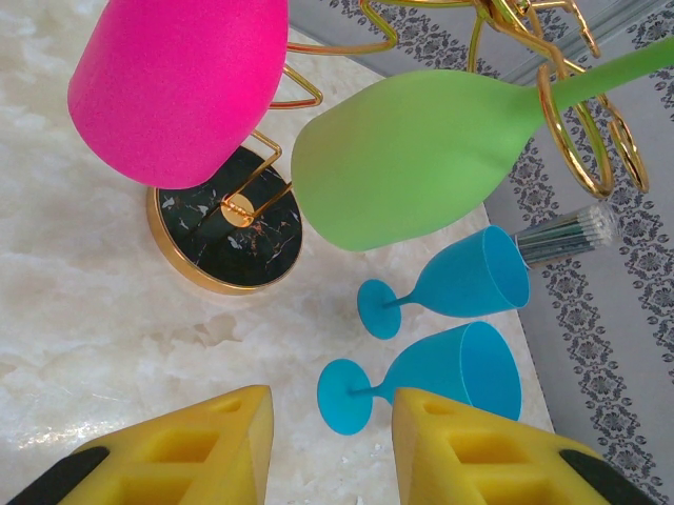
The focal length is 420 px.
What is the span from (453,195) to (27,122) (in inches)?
12.81

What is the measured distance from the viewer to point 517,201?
83.4 centimetres

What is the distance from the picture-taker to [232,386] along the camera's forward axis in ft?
1.149

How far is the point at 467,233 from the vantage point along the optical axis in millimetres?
724

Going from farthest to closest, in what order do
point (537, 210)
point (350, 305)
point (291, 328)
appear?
point (537, 210) > point (350, 305) > point (291, 328)

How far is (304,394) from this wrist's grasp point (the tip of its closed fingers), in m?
0.317

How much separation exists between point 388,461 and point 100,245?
0.345 meters

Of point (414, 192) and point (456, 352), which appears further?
point (456, 352)

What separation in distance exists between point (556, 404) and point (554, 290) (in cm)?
20.8

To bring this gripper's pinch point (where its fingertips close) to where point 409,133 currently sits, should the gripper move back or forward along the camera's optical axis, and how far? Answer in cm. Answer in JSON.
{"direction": "forward", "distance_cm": 7.6}

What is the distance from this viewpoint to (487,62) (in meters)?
0.788

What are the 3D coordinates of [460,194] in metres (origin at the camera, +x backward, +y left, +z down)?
(-0.175, -0.055, -0.026)

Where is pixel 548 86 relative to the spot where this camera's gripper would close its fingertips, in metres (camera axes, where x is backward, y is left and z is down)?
(-0.041, -0.071, -0.090)

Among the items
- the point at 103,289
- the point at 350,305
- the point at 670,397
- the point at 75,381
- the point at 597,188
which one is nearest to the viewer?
the point at 597,188

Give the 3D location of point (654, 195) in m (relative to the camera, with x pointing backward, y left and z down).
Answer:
(-0.665, -0.527, -0.099)

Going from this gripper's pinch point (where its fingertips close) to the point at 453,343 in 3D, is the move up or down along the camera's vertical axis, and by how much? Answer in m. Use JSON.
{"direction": "down", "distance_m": 0.030}

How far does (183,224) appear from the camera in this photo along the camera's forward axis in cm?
34.9

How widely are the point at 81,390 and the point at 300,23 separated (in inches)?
22.70

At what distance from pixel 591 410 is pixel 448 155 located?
0.747 m

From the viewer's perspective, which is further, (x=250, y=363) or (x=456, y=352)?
(x=250, y=363)

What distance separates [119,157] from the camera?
190 millimetres

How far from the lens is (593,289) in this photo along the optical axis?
0.721 m

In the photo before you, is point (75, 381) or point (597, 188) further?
point (75, 381)

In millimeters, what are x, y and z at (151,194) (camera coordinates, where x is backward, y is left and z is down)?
(-346, 150, -52)

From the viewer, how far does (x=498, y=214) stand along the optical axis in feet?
2.822

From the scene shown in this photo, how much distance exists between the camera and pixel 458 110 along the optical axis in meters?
0.161

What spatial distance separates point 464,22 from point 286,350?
2.035 feet
